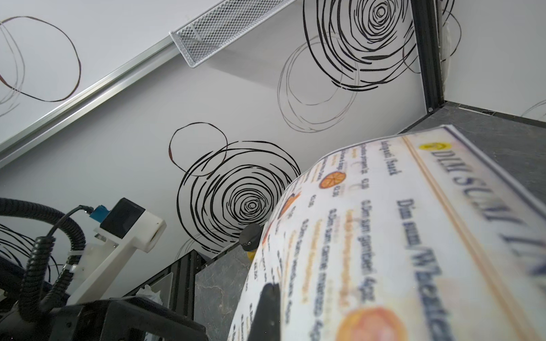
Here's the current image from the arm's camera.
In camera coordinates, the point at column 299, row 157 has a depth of 569 millimetres.
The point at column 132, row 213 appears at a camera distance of 222 millimetres.
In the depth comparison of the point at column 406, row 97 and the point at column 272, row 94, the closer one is the point at column 272, row 94.
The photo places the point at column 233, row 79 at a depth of 457 millimetres.
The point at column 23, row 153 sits 401 millimetres from the camera.
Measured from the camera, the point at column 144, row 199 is 511 millimetres away.
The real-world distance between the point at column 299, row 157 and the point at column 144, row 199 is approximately 364 millimetres.
